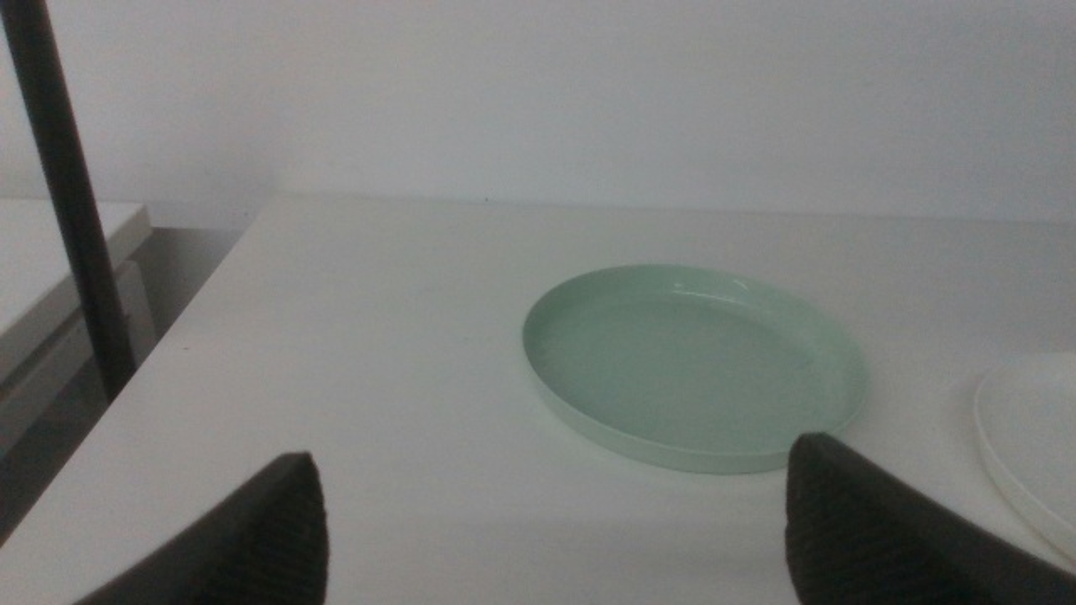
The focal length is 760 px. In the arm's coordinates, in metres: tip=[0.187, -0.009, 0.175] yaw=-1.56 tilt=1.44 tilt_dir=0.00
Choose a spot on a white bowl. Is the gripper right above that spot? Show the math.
White bowl: at (1029, 446)
Where the gripper would land: below the picture
Offset right in the picture ≈ 0.248 m
Offset up in the picture ≈ 0.208 m
Picture right, in the arm's axes = (cos(yaw), sin(yaw)) = (cos(-1.56), sin(-1.56)) = (0.011, -1.000)
Picture up, in the arm's axes = (-sin(yaw), cos(yaw)) = (1.000, 0.011)
Move = offset right × picture right + offset up × picture up = 0.248 × (0.011, -1.000) + 0.208 × (1.000, 0.011) = (0.211, -0.246) m
New position = tip + move = (0.187, -0.009) + (0.211, -0.246) = (0.398, -0.255) m
Distance to move = √(0.211² + (-0.246)²) = 0.324 m
Lined up (within 0.02 m)? 0.324 ≥ 0.02, so no
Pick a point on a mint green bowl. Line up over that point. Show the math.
Mint green bowl: at (696, 362)
Where the gripper would land: below the picture
Offset right in the picture ≈ 0.095 m
Offset up in the picture ≈ 0.272 m
Picture right, in the arm's axes = (cos(yaw), sin(yaw)) = (cos(-1.56), sin(-1.56)) = (0.011, -1.000)
Picture up, in the arm's axes = (-sin(yaw), cos(yaw)) = (1.000, 0.011)
Move = offset right × picture right + offset up × picture up = 0.095 × (0.011, -1.000) + 0.272 × (1.000, 0.011) = (0.273, -0.092) m
New position = tip + move = (0.187, -0.009) + (0.273, -0.092) = (0.460, -0.101) m
Distance to move = √(0.273² + (-0.092)²) = 0.288 m
Already lined up (within 0.02 m)? 0.288 ≥ 0.02, so no
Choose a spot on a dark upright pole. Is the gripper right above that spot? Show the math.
Dark upright pole: at (76, 200)
Where the gripper would land: below the picture
Offset right in the picture ≈ -0.226 m
Offset up in the picture ≈ 0.263 m
Picture right, in the arm's axes = (cos(yaw), sin(yaw)) = (cos(-1.56), sin(-1.56)) = (0.011, -1.000)
Picture up, in the arm's axes = (-sin(yaw), cos(yaw)) = (1.000, 0.011)
Move = offset right × picture right + offset up × picture up = -0.226 × (0.011, -1.000) + 0.263 × (1.000, 0.011) = (0.261, 0.229) m
New position = tip + move = (0.187, -0.009) + (0.261, 0.229) = (0.448, 0.220) m
Distance to move = √(0.261² + 0.229²) = 0.347 m
Lined up (within 0.02 m)? 0.347 ≥ 0.02, so no
